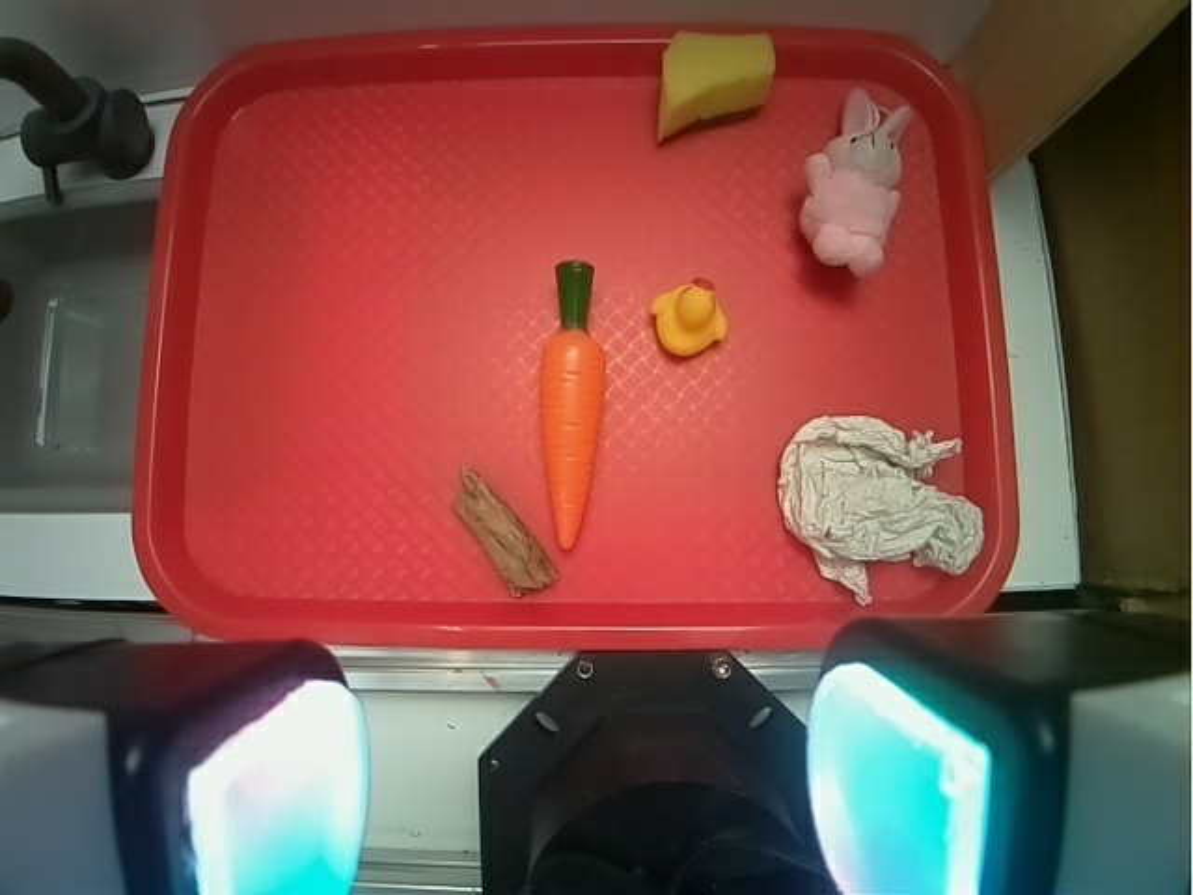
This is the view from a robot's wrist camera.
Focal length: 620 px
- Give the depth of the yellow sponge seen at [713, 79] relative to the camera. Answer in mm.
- 283 millimetres
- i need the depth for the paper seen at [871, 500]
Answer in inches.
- 10.2 inches
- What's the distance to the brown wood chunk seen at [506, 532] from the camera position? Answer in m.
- 0.281 metres
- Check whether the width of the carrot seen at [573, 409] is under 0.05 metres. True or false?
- true
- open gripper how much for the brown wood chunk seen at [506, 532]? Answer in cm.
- 2.1 centimetres
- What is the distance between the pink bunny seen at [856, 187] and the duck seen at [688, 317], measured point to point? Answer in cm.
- 9.7 centimetres
